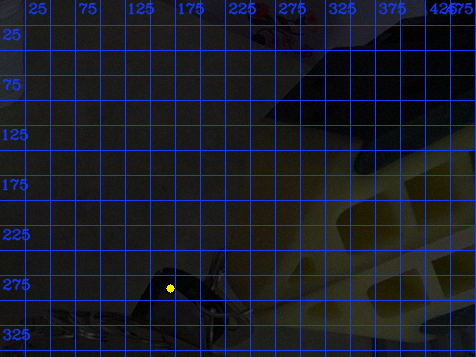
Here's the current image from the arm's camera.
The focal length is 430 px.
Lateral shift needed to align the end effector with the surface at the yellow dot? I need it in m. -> left 0.006m
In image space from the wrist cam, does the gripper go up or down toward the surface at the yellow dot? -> up
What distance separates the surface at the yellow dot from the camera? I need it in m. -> approx. 0.081m
